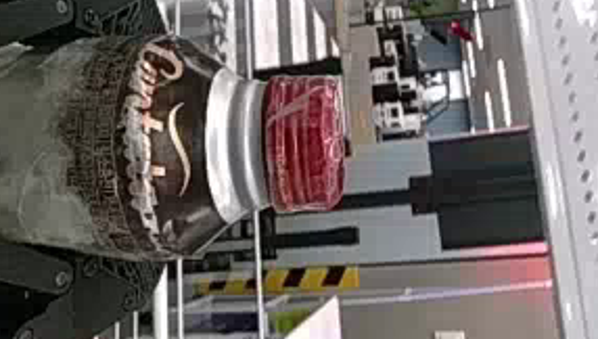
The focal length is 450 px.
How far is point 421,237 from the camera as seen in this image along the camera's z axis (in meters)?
2.02

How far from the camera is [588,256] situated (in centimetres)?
33.4

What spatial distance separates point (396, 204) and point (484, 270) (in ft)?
2.90

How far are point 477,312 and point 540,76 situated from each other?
1761 millimetres

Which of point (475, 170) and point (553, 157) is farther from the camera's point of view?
point (475, 170)

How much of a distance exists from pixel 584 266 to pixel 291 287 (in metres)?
1.81

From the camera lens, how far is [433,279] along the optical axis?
6.491 feet

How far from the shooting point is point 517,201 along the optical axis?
1.25 meters

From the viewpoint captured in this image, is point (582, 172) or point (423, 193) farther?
point (423, 193)

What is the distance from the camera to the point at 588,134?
34.1 centimetres

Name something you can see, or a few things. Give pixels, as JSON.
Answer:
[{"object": "bottle", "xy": [185, 149]}]

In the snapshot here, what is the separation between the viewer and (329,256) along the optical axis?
2130 mm

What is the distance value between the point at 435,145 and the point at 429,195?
0.739ft

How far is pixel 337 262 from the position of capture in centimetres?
211.7

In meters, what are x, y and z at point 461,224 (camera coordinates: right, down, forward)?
(0.477, 0.163, 1.309)

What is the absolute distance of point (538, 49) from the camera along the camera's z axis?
35.7cm

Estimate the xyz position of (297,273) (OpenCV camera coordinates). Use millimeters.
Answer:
(-1, 471, 2110)
